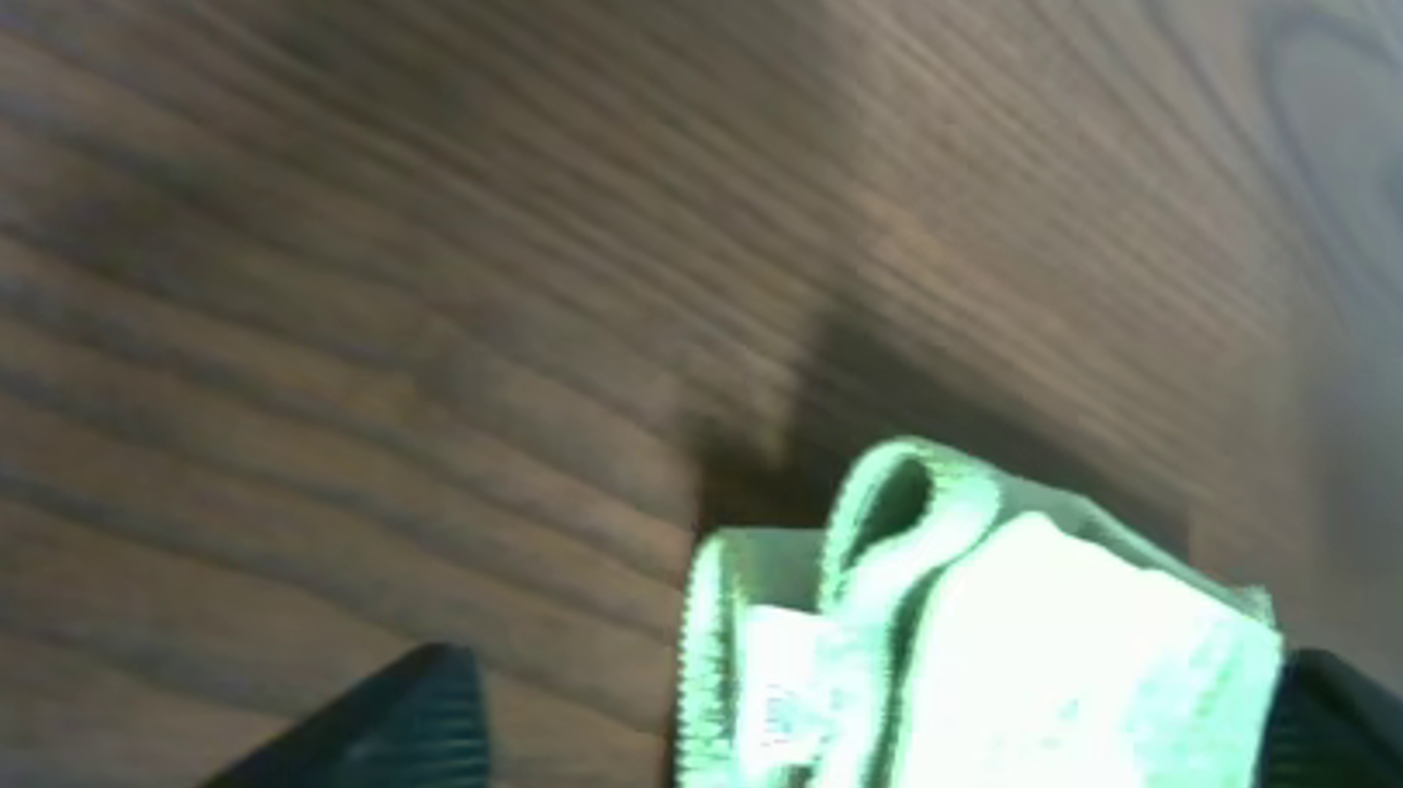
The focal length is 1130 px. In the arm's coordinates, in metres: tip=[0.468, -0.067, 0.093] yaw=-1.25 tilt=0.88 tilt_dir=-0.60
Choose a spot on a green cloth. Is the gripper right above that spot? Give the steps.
Green cloth: pixel (976, 682)
Going straight down, the gripper lands at: (392, 538)
Offset right in the picture ≈ 0.091 m
Offset up in the picture ≈ -0.031 m
Picture right, in the arm's axes = (cos(yaw), sin(yaw)) = (cos(-1.25), sin(-1.25)) = (0.315, -0.949)
Picture up, in the arm's axes = (-sin(yaw), cos(yaw)) = (0.949, 0.315)
Move = offset right × picture right + offset up × picture up = 0.091 × (0.315, -0.949) + (-0.031) × (0.949, 0.315) = (-0.001, -0.096) m
New position = tip + move = (0.468, -0.067) + (-0.001, -0.096) = (0.467, -0.163) m
Length of the move = √((-0.001)² + (-0.096)²) = 0.096 m
Lined up (within 0.02 m)? 0.096 ≥ 0.02, so no
